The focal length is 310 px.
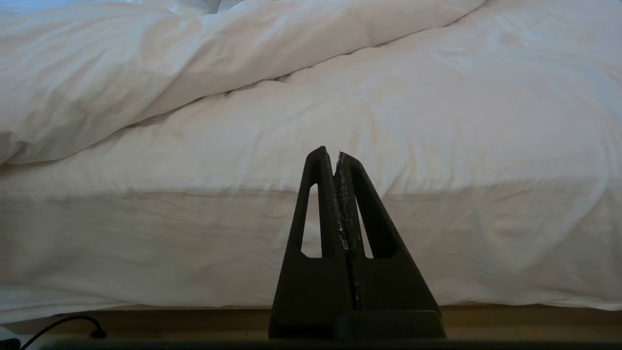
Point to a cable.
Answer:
(98, 334)

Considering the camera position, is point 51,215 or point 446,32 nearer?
point 51,215

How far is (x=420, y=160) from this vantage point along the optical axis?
35.7 centimetres

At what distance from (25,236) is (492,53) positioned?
736mm

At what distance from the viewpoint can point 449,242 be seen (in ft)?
1.241

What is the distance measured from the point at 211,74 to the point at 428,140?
278 millimetres

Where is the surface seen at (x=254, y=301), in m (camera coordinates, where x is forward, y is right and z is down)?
(0.446, -0.083, 0.182)

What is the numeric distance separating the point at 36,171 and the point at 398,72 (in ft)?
1.607

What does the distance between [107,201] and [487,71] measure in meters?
0.555

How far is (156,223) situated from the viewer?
382 mm

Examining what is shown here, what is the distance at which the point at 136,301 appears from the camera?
456 mm

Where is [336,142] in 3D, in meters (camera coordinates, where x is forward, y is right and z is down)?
(0.369, 0.028, -0.037)

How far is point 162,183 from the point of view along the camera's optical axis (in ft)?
1.175

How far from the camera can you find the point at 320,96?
0.427 meters

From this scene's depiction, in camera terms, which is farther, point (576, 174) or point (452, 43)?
point (452, 43)

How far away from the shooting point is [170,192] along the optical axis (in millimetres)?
360

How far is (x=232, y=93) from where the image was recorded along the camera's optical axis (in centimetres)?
42.0

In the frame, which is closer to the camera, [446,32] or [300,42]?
[300,42]
